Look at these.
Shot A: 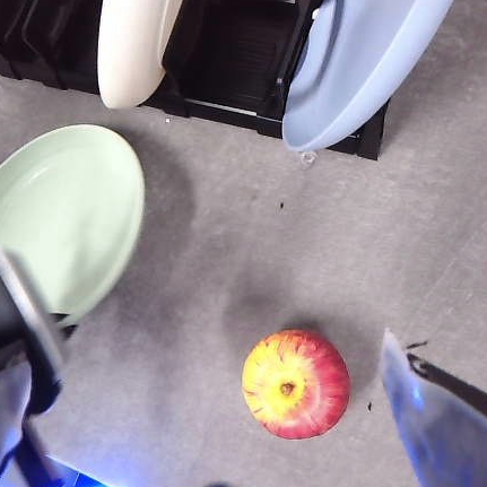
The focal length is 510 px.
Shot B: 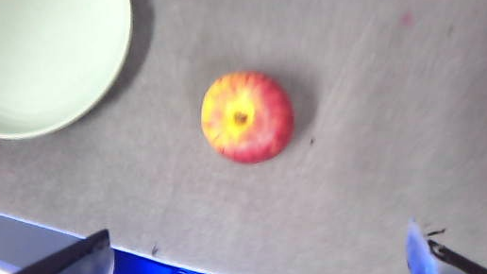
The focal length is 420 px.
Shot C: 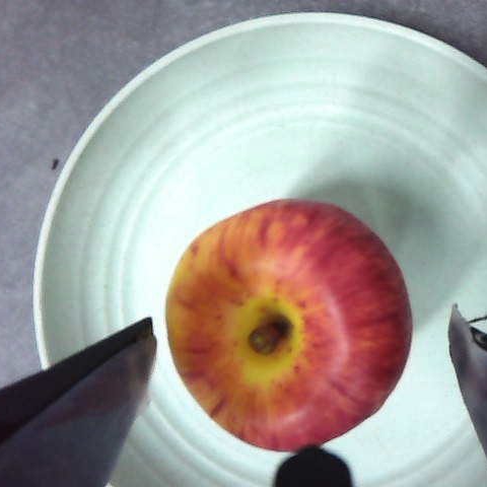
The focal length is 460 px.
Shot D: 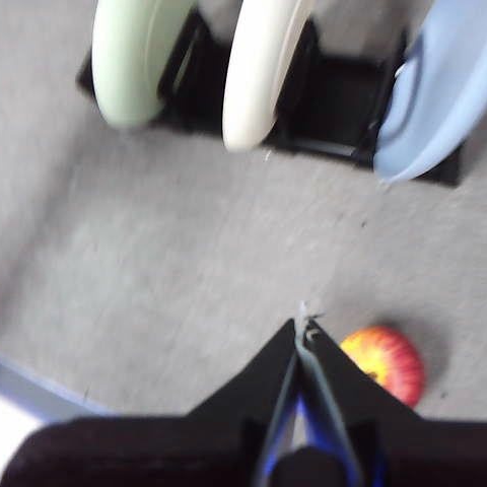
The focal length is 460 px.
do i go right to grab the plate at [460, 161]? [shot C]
yes

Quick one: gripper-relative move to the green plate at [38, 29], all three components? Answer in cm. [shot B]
21.1cm left, 4.1cm up, 30.3cm forward

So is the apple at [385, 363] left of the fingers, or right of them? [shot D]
right

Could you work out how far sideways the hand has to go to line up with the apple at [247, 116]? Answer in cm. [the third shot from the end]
1.2cm left

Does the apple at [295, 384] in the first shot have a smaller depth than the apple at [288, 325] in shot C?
no

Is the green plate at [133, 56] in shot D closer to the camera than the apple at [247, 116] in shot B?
no

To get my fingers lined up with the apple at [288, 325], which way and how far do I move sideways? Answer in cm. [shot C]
0.5cm left

